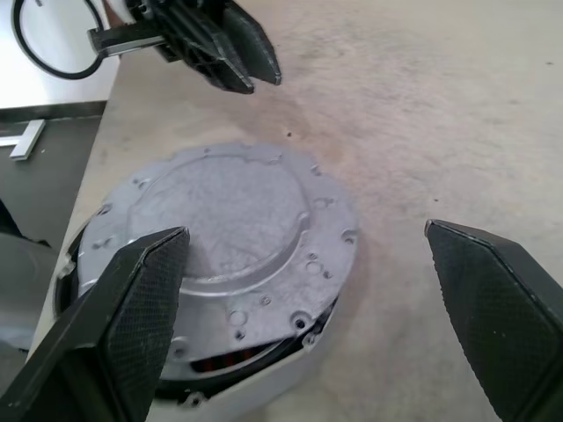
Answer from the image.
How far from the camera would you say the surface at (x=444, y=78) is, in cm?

26.6 cm

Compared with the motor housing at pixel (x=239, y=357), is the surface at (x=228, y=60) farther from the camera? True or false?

true

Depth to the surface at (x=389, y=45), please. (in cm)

31.0 cm

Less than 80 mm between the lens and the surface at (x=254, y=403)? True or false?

false

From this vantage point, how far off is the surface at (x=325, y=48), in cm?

30.3 cm

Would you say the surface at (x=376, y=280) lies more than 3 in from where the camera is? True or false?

true

